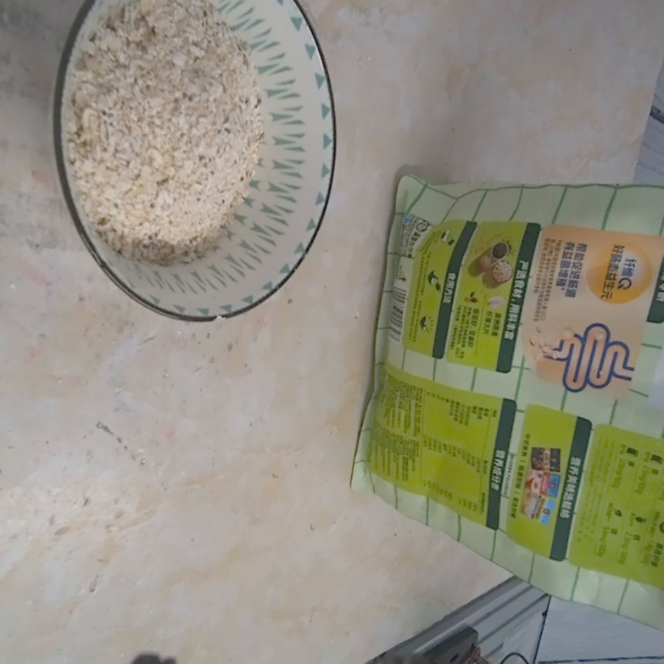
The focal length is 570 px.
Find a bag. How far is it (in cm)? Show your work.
Position in the image: (568, 432)
Edges: (574, 599), (639, 185)
Size in pixels = sqrt((639 - 574)**2 + (599 - 185)**2) = 419 px
Actual size ~ 19.5 cm
Depth = focal length * actual size / size in pixels = 570 * 19.5 / 419 = 26.5 cm
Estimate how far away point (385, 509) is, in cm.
43.5
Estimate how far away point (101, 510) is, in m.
0.272
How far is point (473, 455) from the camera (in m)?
0.323
